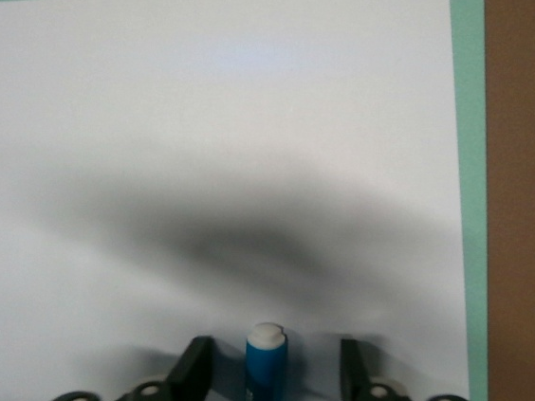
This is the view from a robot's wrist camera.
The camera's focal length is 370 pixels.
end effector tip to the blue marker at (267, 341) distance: 1.9 cm
